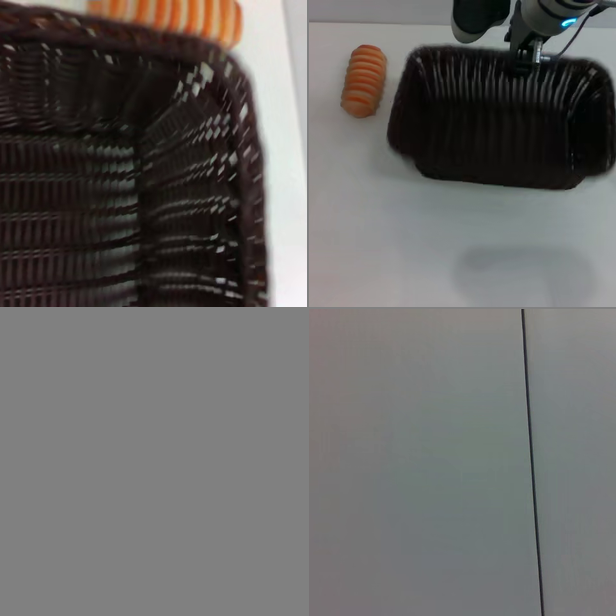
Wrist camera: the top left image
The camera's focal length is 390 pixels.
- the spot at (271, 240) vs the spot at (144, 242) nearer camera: The spot at (144, 242)
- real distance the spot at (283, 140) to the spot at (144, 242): 19cm
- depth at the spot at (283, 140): 41cm
